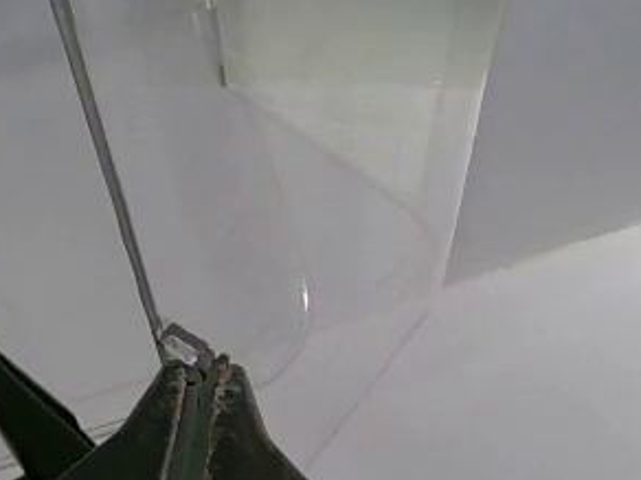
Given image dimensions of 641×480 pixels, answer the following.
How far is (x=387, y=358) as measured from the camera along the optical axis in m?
0.84

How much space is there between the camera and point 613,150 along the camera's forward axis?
2.518ft

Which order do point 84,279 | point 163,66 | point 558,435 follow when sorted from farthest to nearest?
point 558,435 > point 84,279 > point 163,66

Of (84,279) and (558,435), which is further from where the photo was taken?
(558,435)

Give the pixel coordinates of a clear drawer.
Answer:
(211, 145)

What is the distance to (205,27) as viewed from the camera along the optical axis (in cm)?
46.9

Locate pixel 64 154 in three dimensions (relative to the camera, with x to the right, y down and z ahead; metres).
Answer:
(-0.152, -0.051, 0.503)

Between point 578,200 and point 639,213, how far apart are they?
102 mm

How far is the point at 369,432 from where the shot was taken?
80.2 cm

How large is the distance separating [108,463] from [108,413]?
0.72 metres

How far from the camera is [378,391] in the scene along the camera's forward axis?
2.700 ft

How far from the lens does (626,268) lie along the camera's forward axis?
34.87 inches

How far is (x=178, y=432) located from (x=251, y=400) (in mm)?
19

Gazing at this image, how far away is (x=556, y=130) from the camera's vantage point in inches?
28.05

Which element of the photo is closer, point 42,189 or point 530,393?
point 42,189

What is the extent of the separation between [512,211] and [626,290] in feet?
0.55

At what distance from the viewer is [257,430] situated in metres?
0.11

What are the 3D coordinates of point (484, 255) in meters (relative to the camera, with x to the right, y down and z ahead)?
(0.154, 0.016, 0.840)
